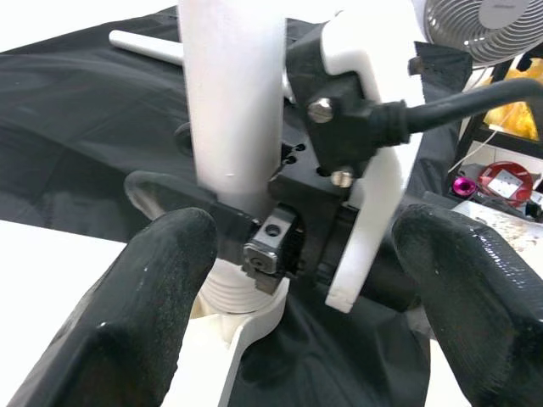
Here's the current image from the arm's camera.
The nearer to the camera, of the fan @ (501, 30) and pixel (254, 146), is pixel (254, 146).
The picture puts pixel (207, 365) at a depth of 6.7 inches.
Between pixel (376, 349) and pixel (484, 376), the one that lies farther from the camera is pixel (376, 349).
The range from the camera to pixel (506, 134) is 40.6 inches.
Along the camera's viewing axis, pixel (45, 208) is 10.1 inches out.
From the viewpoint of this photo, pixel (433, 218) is 3.2 inches away.
